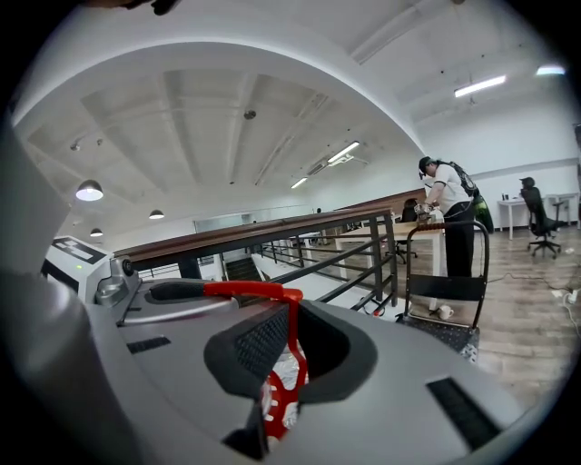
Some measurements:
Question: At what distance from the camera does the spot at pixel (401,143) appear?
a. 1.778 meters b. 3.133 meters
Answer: b

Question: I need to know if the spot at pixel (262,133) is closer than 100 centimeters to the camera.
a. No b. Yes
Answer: a

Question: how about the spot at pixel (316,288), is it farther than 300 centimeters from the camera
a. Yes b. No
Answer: b

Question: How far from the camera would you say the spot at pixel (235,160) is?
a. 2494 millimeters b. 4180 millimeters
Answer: b

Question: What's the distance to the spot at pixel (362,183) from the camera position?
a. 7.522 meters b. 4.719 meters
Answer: b

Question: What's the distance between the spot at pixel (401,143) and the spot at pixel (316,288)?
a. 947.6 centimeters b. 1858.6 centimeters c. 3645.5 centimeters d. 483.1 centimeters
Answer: d

